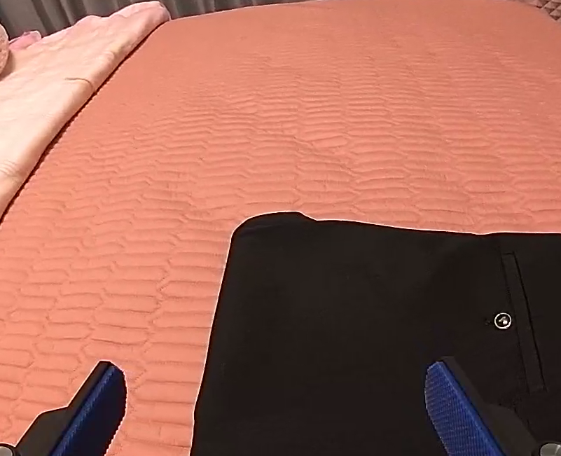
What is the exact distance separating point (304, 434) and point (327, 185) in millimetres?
264

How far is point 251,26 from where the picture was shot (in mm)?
954

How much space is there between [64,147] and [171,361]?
18.52 inches

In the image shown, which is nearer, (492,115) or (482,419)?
(482,419)

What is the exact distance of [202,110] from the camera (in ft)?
2.062

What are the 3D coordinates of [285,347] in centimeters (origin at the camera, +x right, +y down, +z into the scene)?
(0.4, 8.5, 30.2)

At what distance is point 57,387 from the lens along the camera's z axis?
310 mm

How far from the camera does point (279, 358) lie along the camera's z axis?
0.970 ft

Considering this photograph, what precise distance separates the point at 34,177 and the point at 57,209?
0.125 metres

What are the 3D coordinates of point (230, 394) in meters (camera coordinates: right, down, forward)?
(-0.034, 0.113, 0.277)

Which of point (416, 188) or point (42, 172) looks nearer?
point (416, 188)

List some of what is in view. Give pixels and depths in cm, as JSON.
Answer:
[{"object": "bed", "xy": [345, 118], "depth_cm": 54.5}]

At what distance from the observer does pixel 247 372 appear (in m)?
0.289

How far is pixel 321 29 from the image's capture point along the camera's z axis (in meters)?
0.863

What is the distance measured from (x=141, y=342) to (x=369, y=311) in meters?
0.187

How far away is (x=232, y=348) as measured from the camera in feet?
1.012

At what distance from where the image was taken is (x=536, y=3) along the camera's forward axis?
42.15 inches

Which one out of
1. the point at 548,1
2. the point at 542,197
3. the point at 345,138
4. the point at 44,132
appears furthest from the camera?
the point at 548,1
